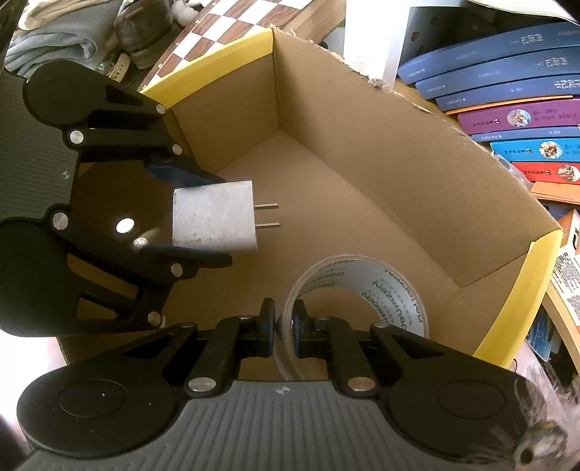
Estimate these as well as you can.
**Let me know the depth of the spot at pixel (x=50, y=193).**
around 7.8 centimeters

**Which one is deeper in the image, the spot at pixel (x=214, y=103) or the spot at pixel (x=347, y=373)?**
the spot at pixel (x=214, y=103)

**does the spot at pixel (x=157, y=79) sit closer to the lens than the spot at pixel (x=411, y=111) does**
no

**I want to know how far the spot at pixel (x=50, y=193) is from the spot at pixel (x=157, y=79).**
around 22.8 centimeters

